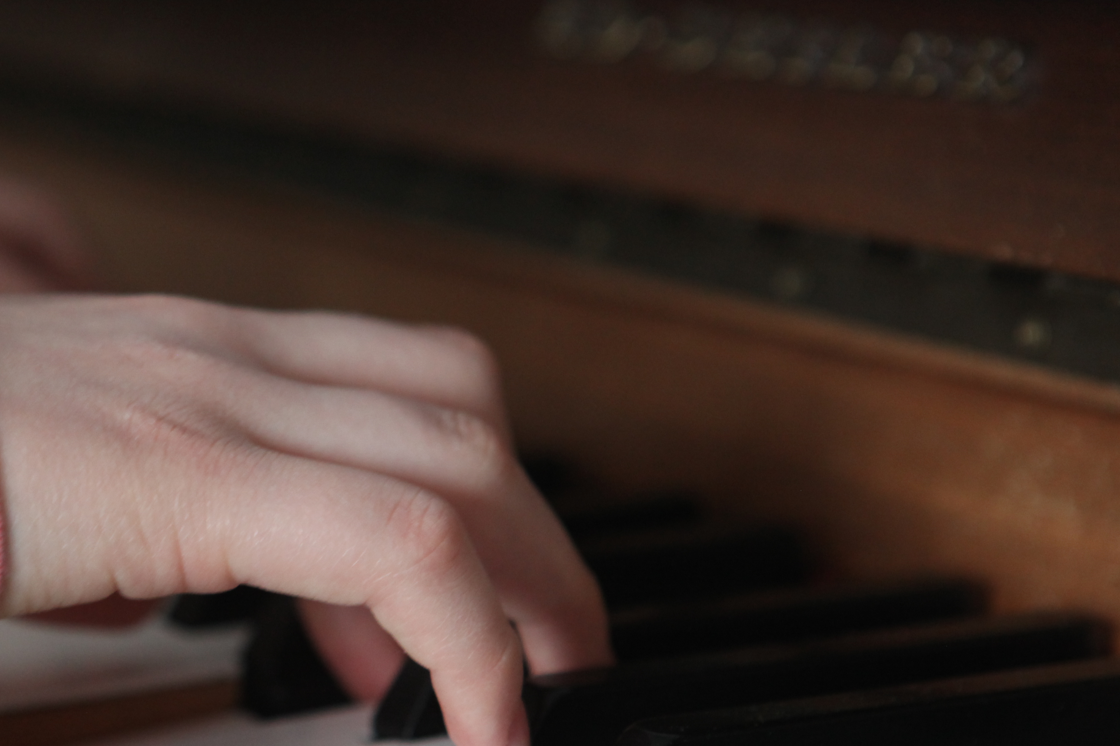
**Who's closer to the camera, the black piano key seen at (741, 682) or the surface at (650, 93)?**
The black piano key seen at (741, 682) is the nearer one.

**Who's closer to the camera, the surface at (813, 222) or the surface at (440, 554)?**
The surface at (440, 554) is the nearer one.

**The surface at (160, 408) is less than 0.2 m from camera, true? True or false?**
False

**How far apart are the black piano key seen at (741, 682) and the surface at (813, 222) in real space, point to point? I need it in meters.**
Roughly 0.11 m in a straight line.

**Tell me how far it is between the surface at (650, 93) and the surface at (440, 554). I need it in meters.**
That's roughly 0.16 m.

